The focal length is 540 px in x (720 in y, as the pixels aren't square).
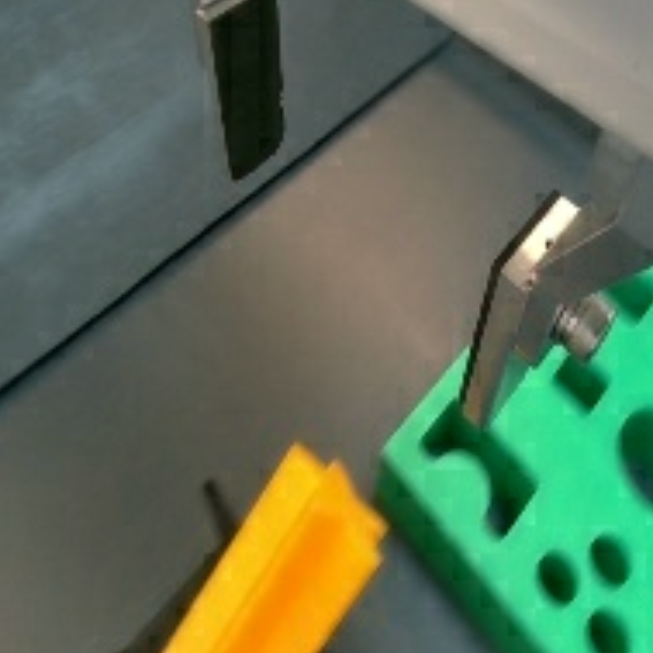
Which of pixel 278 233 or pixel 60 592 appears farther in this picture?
pixel 278 233

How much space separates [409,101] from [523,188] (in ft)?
0.418

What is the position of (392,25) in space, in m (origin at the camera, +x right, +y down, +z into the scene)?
(0.064, -0.219, 0.531)

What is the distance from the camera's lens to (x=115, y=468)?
0.359m

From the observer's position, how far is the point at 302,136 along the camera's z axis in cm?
48.4

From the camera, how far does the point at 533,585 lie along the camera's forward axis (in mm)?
282

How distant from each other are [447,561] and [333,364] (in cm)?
13.7

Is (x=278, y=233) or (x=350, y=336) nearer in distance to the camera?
(x=350, y=336)

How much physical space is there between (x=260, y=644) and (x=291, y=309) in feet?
0.727

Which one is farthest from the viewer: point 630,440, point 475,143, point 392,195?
point 475,143

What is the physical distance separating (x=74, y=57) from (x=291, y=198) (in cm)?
18.1

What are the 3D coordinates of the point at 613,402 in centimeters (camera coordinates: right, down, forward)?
(17.9, 3.6, 33.1)

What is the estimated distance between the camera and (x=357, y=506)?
24.0 cm

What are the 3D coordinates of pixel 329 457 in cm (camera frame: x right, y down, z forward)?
(0.2, 6.7, 36.6)

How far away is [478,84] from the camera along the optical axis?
540 millimetres

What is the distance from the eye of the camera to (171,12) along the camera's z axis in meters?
0.429

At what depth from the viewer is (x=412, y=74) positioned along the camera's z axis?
1.790ft

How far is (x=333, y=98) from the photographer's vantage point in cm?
49.9

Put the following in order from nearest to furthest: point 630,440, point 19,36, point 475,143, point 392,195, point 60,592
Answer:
point 60,592, point 630,440, point 19,36, point 392,195, point 475,143

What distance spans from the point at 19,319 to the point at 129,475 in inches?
4.61

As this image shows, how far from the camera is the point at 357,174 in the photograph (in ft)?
1.585

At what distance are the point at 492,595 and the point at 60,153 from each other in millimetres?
362

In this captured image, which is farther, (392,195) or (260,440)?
(392,195)
